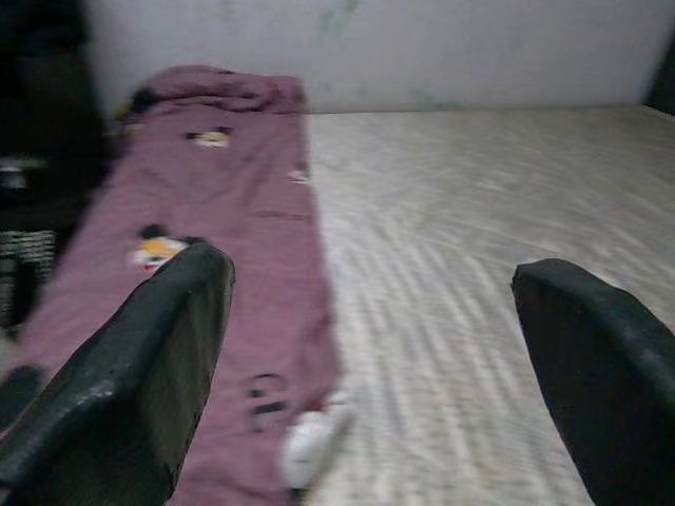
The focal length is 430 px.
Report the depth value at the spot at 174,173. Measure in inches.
Roughly 37.1 inches.
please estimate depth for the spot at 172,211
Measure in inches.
Approximately 32.6 inches.
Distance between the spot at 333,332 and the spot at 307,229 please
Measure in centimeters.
Approximately 25.7 centimeters.
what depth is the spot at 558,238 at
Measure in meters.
I'd estimate 0.812 meters.
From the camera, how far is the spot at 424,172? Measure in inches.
The camera is 41.1 inches from the spot at 424,172.
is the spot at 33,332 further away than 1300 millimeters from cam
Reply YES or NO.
NO
